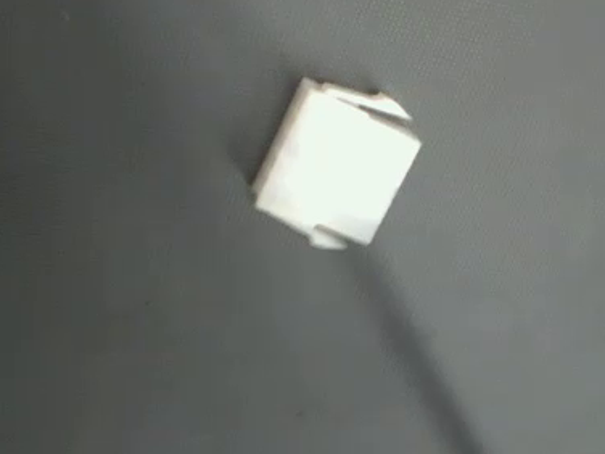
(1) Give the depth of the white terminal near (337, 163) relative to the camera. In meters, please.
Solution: 0.182 meters or so.
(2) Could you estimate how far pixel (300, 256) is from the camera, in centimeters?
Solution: I'd estimate 19.8 centimeters.
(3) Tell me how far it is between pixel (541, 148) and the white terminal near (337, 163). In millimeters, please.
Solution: About 43 millimeters, straight-line.
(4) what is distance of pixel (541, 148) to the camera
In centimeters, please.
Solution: 19.6 centimeters or so.
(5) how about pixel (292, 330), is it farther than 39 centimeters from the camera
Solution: no
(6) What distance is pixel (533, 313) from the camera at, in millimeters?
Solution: 209 millimeters from the camera.
